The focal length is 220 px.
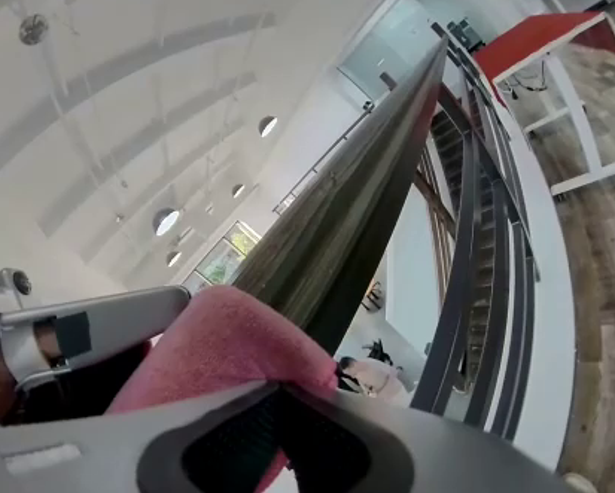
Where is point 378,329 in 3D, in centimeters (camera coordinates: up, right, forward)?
(-162.7, 145.2, 424.2)

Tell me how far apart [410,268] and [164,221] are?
119.09 inches

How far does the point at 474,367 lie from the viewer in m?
2.285

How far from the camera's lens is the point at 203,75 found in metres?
2.902

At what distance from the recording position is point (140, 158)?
2.947 metres

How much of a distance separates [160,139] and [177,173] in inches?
43.14

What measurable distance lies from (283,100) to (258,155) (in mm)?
1696

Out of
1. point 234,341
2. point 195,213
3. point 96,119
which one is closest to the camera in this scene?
point 234,341

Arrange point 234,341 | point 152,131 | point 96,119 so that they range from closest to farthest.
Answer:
1. point 234,341
2. point 96,119
3. point 152,131

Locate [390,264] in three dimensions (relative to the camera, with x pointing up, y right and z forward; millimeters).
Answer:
(-166, 827, 2194)

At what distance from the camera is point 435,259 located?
2.550 m

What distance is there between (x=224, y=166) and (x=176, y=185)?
1703 millimetres

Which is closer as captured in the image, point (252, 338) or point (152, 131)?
point (252, 338)

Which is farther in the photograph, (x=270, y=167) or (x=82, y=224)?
(x=270, y=167)

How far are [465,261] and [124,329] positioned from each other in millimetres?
337

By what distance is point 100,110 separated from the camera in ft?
5.992

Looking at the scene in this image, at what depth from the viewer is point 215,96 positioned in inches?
137.40

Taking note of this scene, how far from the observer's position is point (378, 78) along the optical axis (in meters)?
4.404

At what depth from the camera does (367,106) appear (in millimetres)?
4489

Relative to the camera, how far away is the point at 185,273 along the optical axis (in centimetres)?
554.4

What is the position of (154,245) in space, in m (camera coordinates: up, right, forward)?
(0.119, -3.762, 4.823)

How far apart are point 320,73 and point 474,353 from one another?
5.249m
